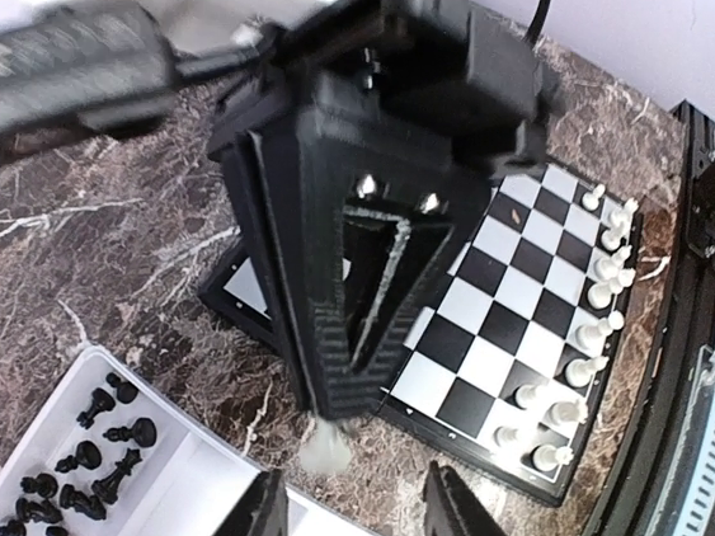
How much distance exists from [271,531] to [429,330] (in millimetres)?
216

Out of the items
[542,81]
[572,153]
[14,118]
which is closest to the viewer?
[14,118]

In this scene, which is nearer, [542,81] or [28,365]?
[542,81]

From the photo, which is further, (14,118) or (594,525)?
(594,525)

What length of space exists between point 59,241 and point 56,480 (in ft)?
0.62

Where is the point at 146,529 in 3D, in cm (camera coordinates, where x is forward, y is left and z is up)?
(21.6, 13.0, -16.4)

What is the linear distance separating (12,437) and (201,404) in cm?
15.4

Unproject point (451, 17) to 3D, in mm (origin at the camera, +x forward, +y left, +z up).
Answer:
(72, -18, 47)

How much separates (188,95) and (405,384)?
1.093 ft

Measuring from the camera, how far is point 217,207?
0.33 meters

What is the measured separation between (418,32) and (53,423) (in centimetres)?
28.5

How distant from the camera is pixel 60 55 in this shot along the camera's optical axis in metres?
0.06

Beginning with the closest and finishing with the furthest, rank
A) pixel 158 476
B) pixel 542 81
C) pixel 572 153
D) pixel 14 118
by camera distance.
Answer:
pixel 14 118, pixel 542 81, pixel 158 476, pixel 572 153

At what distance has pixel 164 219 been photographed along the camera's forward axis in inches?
12.59

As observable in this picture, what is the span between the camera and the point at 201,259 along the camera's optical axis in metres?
0.31

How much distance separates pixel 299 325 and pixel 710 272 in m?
0.46

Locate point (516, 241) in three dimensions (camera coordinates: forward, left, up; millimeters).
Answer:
(322, -123, 20)

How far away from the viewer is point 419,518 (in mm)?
243

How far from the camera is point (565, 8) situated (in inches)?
20.00

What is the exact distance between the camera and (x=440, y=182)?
0.348ft

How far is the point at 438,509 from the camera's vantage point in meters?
0.08

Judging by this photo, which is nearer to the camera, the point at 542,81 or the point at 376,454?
the point at 542,81

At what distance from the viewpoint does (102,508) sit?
0.700 ft
